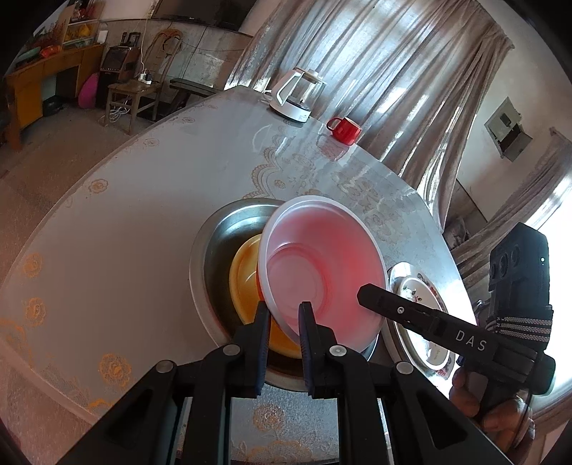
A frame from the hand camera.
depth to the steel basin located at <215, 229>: 161 mm
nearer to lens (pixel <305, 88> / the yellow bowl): The yellow bowl
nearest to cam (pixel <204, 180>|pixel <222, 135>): Pixel <204, 180>
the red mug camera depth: 679 mm
